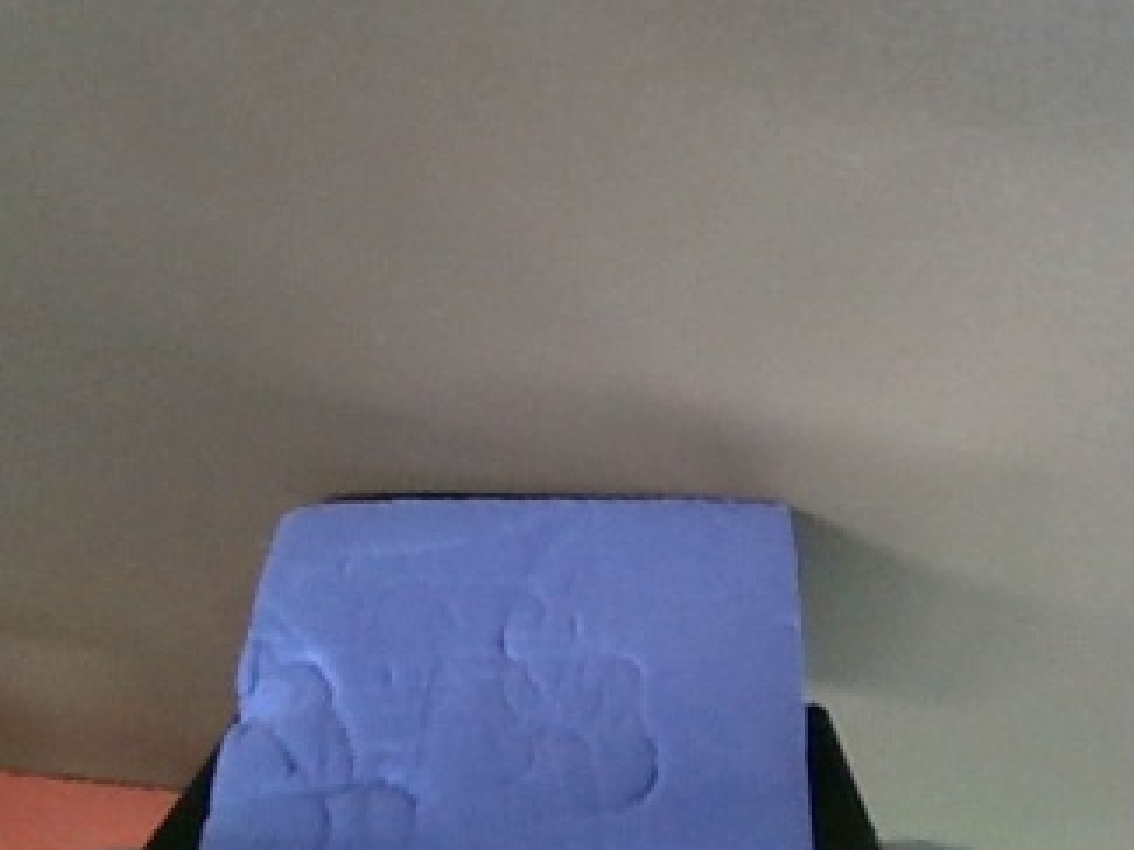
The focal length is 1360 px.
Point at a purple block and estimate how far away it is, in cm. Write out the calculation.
Pixel: (512, 795)
Edge pixels: (222, 760), (803, 760)
Size in the image = 803 - 222 = 581 px
Real size ≈ 5.4 cm
Distance from the camera = focal length * real size / size in the image = 1360 * 5.4 / 581 = 12.6 cm
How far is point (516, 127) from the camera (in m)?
0.132
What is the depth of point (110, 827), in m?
0.193
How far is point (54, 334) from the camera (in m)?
0.151
